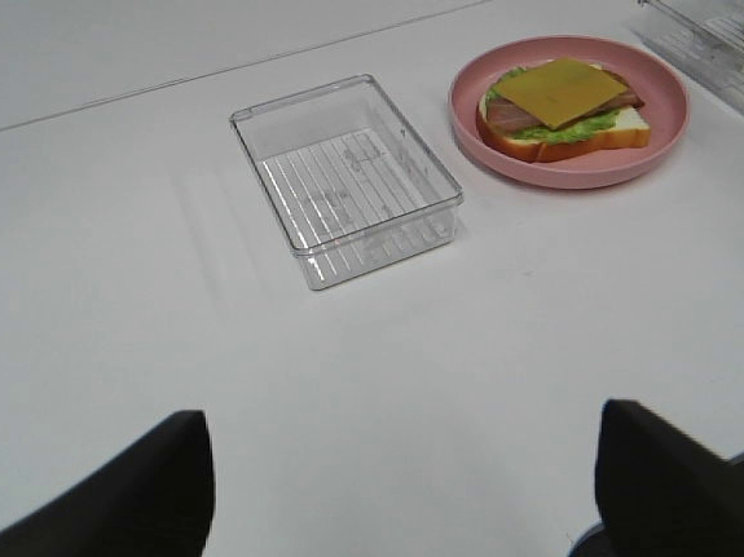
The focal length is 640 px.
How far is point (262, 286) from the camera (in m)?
0.482
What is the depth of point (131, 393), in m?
0.424
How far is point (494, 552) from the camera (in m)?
0.345
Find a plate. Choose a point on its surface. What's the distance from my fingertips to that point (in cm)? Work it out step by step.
Where the fingertips would meet: at (399, 449), depth ~ 12.1 cm
Plate: at (599, 168), depth ~ 54.2 cm
Ahead = object depth - fingertip depth = 54.2 - 12.1 = 42.1 cm
Right of the fingertips ~ 16.9 cm
Down from the fingertips ~ -12.8 cm
Total distance = sqrt(ahead**2 + right**2 + down**2) = sqrt(42.1**2 + 16.9**2 + (-12.8)**2) = 47.1 cm
